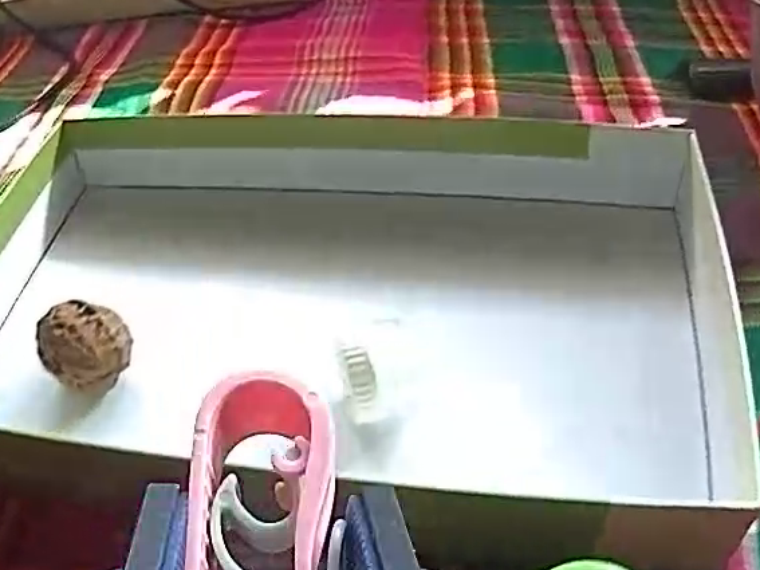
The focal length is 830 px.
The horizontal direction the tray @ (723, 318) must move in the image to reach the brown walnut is left.
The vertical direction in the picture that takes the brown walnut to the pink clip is down.
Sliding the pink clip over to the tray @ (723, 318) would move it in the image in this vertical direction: up.
